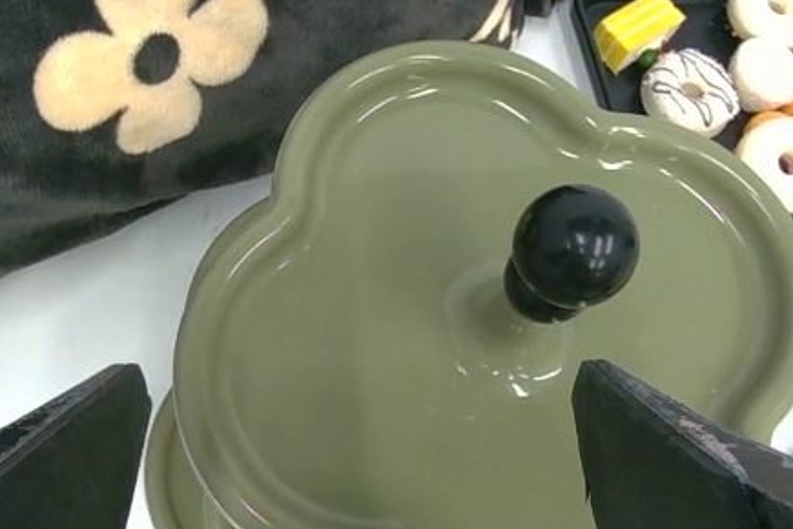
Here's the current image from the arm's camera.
Q1. Is the knob left or right of the robot hand?
[A] left [B] right
A1. [B] right

Q2. How far forward is the knob, measured from the fingertips along where the gripper points?
[A] 2 centimetres [B] 4 centimetres
A2. [B] 4 centimetres

